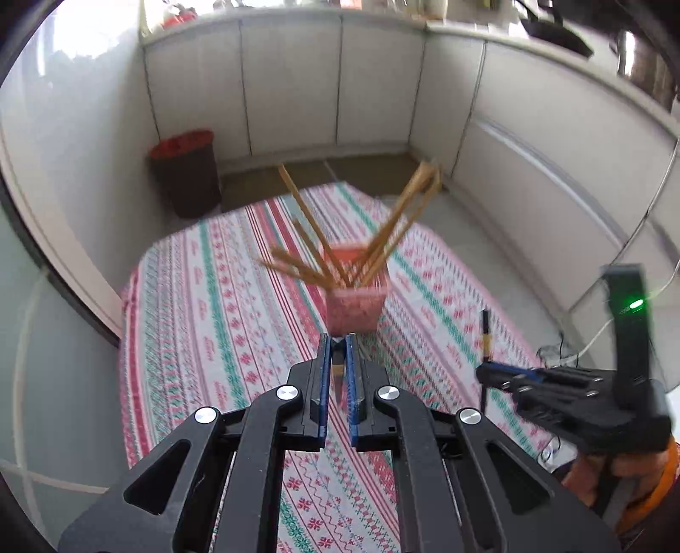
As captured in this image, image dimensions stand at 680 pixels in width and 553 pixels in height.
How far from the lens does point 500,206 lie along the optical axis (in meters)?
0.806

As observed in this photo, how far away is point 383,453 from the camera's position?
10.04 inches

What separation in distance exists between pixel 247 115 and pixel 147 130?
1.421ft

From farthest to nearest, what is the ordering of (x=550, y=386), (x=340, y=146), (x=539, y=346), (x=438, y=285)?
(x=340, y=146)
(x=539, y=346)
(x=438, y=285)
(x=550, y=386)

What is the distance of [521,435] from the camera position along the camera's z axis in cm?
25.2

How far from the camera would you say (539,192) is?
2.025 feet

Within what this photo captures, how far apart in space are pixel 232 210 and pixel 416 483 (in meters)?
1.052

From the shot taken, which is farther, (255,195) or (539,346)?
(255,195)

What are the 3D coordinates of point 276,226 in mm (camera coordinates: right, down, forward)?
(-122, -97, 478)

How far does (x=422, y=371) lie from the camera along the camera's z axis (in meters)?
0.323

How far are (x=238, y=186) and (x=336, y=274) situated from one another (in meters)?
0.931

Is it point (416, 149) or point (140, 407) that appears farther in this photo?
point (416, 149)

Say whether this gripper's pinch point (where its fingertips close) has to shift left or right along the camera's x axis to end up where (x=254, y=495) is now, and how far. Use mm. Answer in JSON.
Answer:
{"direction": "left", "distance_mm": 17}

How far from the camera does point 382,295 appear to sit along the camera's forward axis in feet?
0.934

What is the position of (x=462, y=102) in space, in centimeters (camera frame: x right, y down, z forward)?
(48.8, -70.4, 79.1)

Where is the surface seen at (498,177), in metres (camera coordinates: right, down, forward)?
(0.570, -0.363, 0.771)

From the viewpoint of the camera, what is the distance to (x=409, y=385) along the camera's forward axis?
31.1cm

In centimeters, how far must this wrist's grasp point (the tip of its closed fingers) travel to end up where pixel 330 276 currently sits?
16.7

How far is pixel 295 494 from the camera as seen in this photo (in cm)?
21.6

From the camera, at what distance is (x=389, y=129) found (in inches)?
46.21

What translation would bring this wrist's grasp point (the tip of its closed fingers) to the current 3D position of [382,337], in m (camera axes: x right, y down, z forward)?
(0.059, 0.048, 0.225)

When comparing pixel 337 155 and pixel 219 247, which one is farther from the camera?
pixel 337 155

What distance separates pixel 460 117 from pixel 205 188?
1.047 metres

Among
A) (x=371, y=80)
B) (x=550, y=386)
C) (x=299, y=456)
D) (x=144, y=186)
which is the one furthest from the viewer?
(x=371, y=80)

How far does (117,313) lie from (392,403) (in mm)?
489

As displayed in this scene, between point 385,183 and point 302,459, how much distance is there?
1.097 m

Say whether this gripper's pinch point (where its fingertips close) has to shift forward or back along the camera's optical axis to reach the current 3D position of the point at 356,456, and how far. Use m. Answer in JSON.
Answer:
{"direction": "forward", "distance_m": 0.122}
